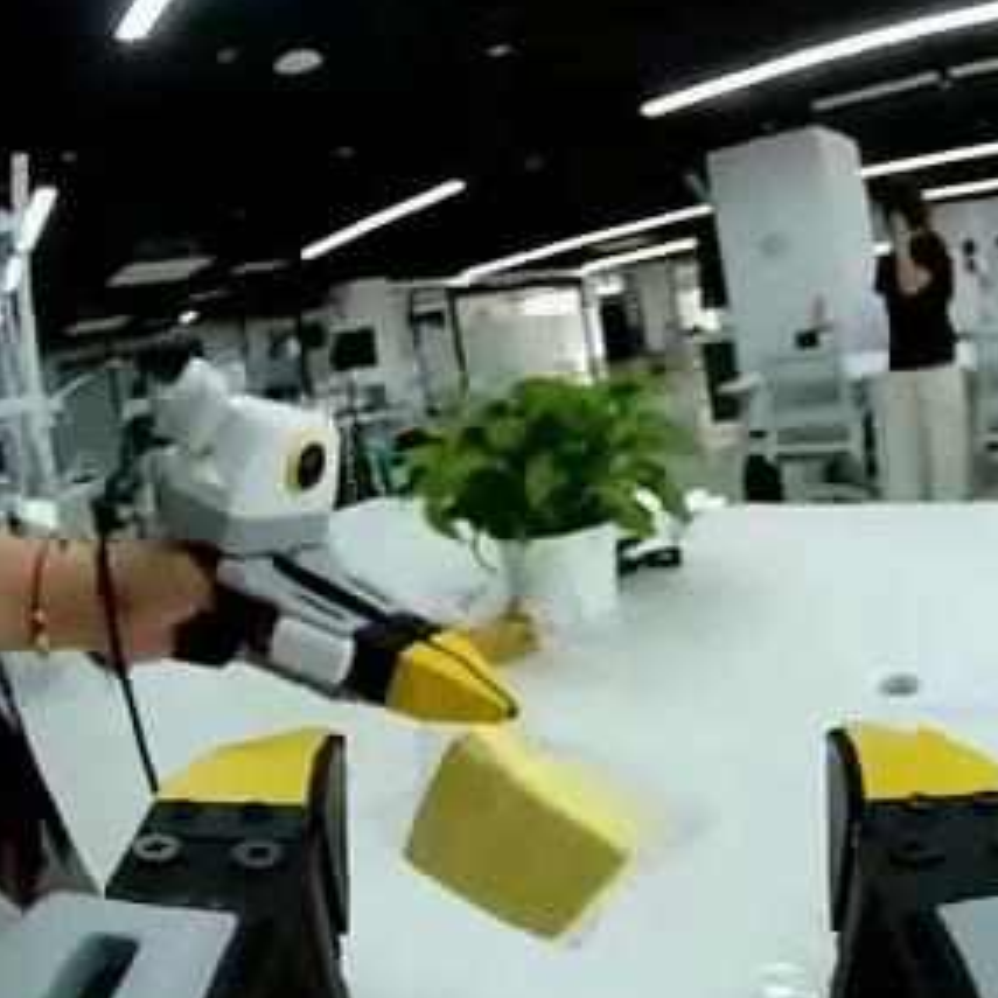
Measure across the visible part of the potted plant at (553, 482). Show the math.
True span ≈ 27.9 cm
Endpoints: (497, 544), (647, 382)
Apparent span = sqrt((647 - 497)^2 + (544 - 382)^2) = 221 px
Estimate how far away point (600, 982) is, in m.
0.34
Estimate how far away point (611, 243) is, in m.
5.49
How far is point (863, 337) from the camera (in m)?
5.06
